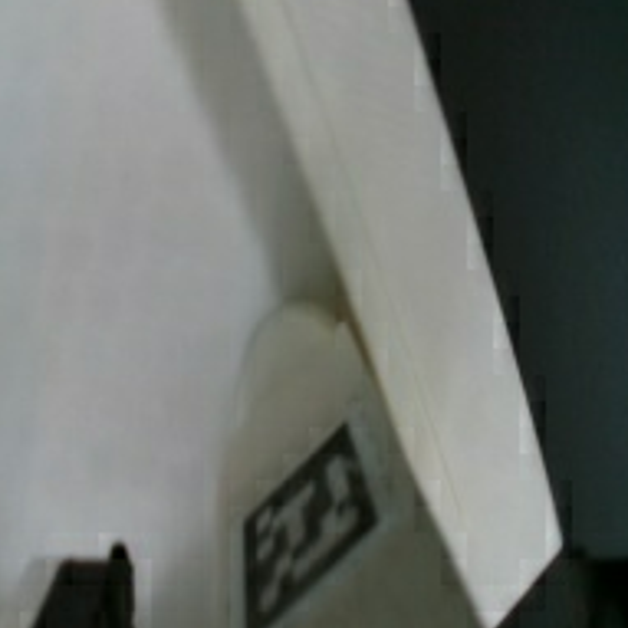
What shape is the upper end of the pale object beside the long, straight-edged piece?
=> Its upper end is rounded.
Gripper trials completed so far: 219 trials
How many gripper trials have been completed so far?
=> 219 trials
Looking at this photo, would you say the spot at pixel 537,264 is nearer to the camera than the spot at pixel 396,452?
=> no
Which is more close to camera, the spot near 314,514 or the spot at pixel 412,198?
=> the spot near 314,514
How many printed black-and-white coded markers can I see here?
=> There is one coded marker in view.
At what distance from the camera does the spot at pixel 586,501 appear? I need it in meters. A rough figure will do.
=> 0.16 m
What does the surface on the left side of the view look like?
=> Plain, smooth and whitish
distance from camera to the spot at pixel 90,593? I need it in meters. A rough figure will do.
=> 0.07 m
